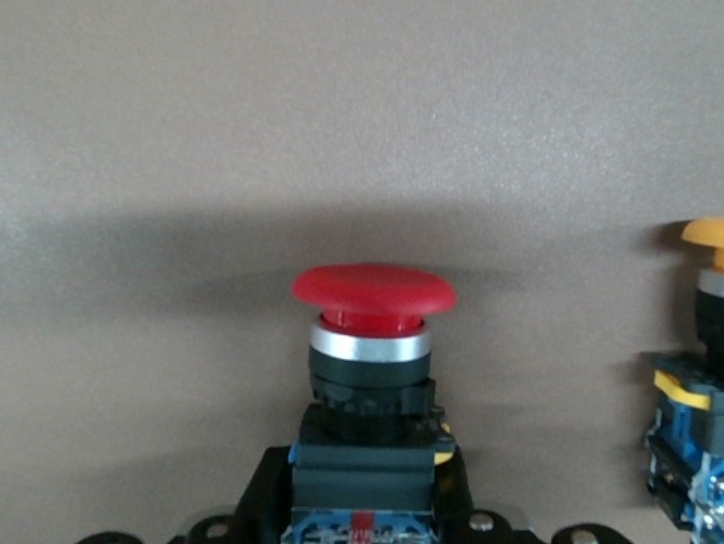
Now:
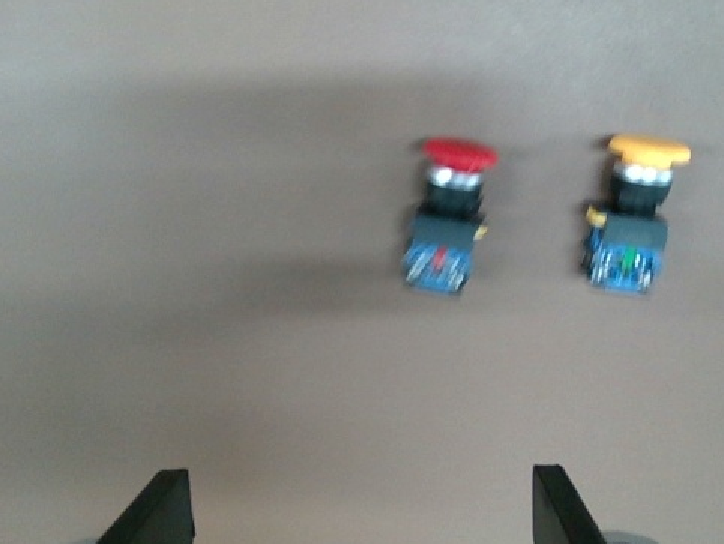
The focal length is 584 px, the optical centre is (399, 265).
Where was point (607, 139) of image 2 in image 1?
[674, 228]
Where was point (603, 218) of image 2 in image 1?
[700, 399]
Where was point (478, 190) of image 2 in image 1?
[423, 366]
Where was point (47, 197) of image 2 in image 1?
out of view
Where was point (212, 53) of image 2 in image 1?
out of view
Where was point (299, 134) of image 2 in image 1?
[57, 274]
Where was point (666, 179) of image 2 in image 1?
out of view
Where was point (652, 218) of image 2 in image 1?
out of view
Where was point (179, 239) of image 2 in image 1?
out of view
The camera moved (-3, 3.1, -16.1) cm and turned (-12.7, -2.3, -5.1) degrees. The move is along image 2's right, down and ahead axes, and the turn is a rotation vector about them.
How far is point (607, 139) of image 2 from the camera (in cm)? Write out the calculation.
In image 1: (674, 228)
Lens distortion: small
With the camera's turn undone = (674, 228) rotated by (12.7, 2.3, 5.1) degrees = (722, 120)
Disparity in x = 722 − 607 = 115 px
Pixels from centre = 722 − 399 = 323 px
Depth = (focal length × move right − pixels from centre × move ahead) ÷ disparity = (584 × (-3) − 323 × (-16.1)) ÷ 115 = (-1752 − (-5200.3)) ÷ 115 = 3448.3 ÷ 115 = 30.0 cm
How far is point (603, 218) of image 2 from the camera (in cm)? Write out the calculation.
In image 1: (700, 399)
Lens distortion: small
With the camera's turn undone = (700, 399) rotated by (12.7, 2.3, 5.1) degrees = (713, 296)
Disparity in x = 713 − 603 = 110 px
Pixels from centre = 713 − 399 = 314 px
Depth = (focal length × move right − pixels from centre × move ahead) ÷ disparity = (584 × (-3) − 314 × (-16.1)) ÷ 110 = (-1752 − (-5055.4)) ÷ 110 = 3303.4 ÷ 110 = 30.0 cm
